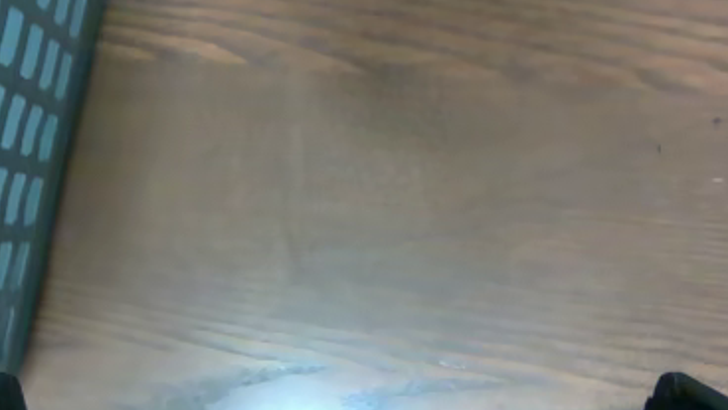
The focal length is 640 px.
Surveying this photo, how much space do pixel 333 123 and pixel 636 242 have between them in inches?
7.66

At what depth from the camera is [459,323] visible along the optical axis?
1.272 ft

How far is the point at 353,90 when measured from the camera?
401mm

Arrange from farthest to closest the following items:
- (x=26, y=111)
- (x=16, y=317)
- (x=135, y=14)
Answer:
1. (x=135, y=14)
2. (x=16, y=317)
3. (x=26, y=111)

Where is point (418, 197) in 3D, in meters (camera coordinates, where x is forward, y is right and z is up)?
(0.395, 0.032, 0.005)

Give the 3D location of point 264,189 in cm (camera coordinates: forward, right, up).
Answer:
(39.7, -6.2, 1.0)

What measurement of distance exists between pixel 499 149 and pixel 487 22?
8.1 cm

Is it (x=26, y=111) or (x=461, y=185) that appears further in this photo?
(x=461, y=185)

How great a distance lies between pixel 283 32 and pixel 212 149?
87 millimetres

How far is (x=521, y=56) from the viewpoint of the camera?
0.401m

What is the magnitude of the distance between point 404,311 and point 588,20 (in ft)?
0.697

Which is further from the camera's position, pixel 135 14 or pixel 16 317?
pixel 135 14

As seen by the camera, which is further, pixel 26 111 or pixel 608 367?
pixel 608 367

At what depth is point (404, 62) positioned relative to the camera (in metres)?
0.402

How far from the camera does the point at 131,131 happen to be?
15.82 inches

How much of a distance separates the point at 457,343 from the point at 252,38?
22.8 centimetres

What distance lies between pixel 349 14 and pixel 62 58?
0.570 ft

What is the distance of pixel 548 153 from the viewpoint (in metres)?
0.396

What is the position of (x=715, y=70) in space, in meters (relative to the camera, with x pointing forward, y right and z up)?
(0.398, 0.213, 0.082)

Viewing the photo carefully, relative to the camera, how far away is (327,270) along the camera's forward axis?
1.287ft

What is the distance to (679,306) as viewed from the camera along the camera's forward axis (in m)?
0.386

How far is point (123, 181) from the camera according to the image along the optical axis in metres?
0.399

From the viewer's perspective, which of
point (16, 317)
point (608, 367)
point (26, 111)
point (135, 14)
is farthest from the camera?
point (135, 14)
